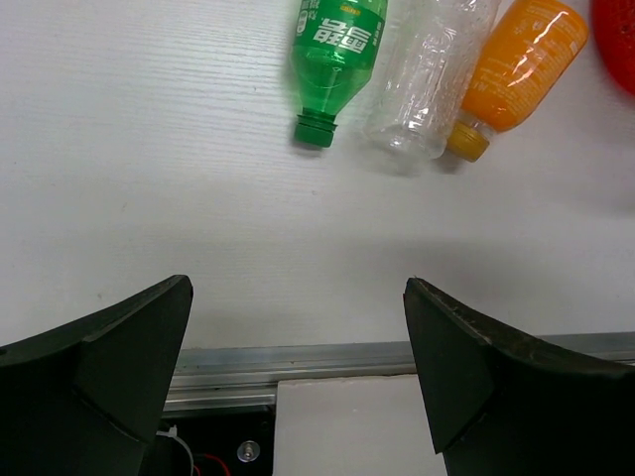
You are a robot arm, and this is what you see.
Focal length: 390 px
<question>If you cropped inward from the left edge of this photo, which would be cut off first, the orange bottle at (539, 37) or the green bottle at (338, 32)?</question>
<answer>the green bottle</answer>
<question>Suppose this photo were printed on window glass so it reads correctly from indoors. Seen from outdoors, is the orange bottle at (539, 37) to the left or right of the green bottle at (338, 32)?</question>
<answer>left</answer>
